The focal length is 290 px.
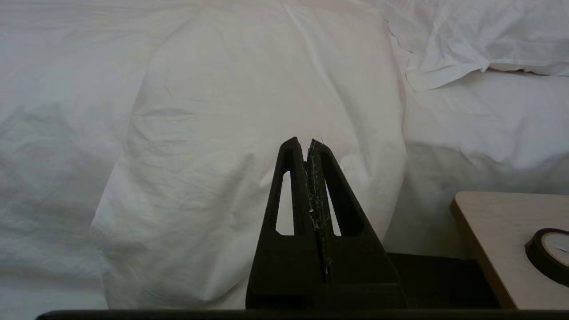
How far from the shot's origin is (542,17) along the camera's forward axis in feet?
1.365

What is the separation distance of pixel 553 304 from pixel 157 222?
38.1cm

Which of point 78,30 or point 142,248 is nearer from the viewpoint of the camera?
point 142,248

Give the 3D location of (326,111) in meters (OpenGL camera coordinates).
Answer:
(0.048, 0.057, -0.331)

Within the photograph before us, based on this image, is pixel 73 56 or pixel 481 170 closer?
pixel 481 170

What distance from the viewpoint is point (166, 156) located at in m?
0.314

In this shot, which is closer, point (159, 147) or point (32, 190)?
point (159, 147)

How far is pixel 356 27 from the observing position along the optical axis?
399 mm

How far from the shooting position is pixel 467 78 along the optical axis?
0.428 m

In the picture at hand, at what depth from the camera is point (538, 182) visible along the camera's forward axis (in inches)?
14.79

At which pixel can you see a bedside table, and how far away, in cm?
(488, 231), 30.9 cm

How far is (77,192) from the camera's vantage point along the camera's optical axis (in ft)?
1.331

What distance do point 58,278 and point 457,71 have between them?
0.699m

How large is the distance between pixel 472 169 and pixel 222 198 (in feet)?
1.062

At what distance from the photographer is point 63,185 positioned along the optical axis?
15.90 inches

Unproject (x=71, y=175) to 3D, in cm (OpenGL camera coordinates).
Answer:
(-29.8, -2.1, -39.8)

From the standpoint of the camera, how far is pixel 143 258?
324mm

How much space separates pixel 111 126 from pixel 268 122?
22.9cm
